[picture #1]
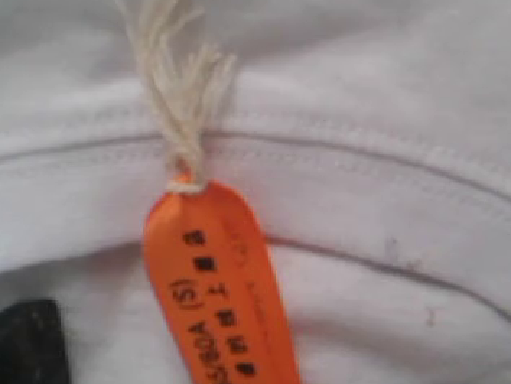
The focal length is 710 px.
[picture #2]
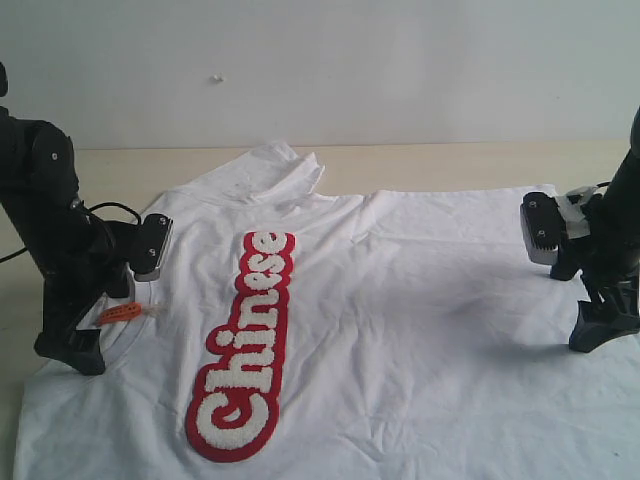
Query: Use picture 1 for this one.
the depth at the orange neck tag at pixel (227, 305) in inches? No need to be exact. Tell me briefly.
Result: Depth: 4 inches.
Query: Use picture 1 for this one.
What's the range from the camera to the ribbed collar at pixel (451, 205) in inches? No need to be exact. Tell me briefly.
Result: Around 5 inches.
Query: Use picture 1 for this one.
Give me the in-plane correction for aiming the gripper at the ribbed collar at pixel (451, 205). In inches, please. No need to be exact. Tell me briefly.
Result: Needs 1 inch right and 1 inch up to point at the ribbed collar at pixel (451, 205).
